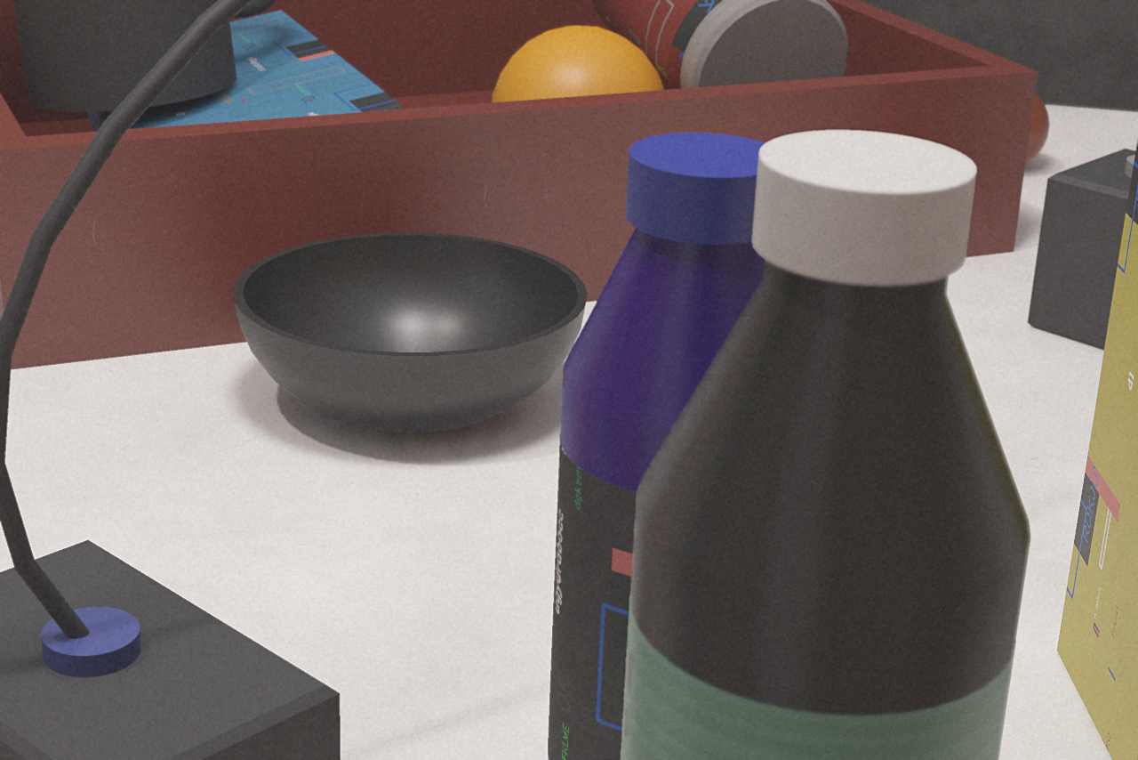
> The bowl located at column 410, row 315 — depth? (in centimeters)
Its depth is about 65.8 centimetres.
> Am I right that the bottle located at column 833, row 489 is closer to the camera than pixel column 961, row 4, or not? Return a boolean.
true
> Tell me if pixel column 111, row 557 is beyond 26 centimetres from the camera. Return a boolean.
true
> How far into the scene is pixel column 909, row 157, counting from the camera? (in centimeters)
Close to 27.0 centimetres.
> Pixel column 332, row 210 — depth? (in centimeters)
66.2 centimetres.
